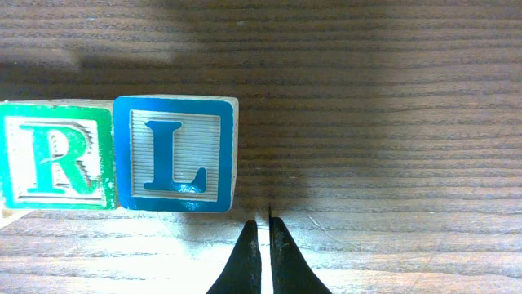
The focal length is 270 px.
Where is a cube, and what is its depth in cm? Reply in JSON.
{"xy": [174, 130], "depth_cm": 6.6}
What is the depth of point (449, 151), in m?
0.101
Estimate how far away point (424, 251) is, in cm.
10.9
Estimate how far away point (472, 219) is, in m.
0.107
